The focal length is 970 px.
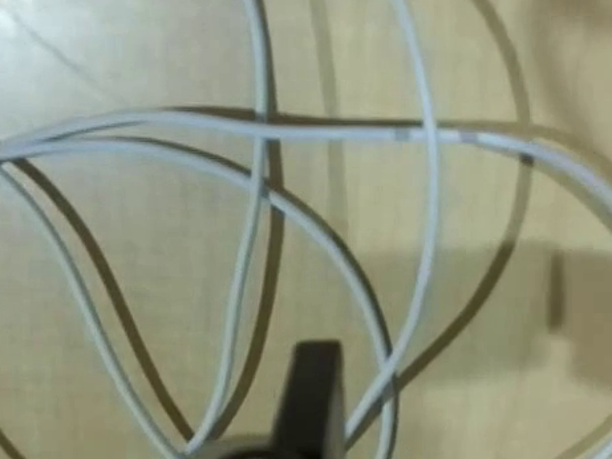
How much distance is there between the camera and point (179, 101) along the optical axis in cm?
24.1

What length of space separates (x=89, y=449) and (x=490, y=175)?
12.8 cm

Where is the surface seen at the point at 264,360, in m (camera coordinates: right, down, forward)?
(-0.010, 0.033, 0.249)

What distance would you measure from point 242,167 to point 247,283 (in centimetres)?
2.9

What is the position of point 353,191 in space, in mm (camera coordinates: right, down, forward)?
(12, -9, 237)

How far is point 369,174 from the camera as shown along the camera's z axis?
23.5 centimetres

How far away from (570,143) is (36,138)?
12.8cm

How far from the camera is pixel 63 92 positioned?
245 millimetres

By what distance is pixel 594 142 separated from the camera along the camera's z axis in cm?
22.5

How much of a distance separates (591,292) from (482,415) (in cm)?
4.2

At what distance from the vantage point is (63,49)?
0.243 metres

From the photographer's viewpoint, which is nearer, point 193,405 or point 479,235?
point 479,235

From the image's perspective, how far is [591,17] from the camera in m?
0.219

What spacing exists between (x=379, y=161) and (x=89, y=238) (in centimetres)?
7.5

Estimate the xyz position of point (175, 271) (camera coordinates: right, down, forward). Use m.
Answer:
(-0.032, 0.011, 0.249)

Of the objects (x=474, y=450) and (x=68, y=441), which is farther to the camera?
(x=68, y=441)

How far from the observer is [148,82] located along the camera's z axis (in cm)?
24.1

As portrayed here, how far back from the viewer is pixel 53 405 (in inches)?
10.36

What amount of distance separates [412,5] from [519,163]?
0.044 meters

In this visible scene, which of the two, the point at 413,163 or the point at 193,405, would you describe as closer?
the point at 413,163

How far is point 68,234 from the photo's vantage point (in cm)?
25.3
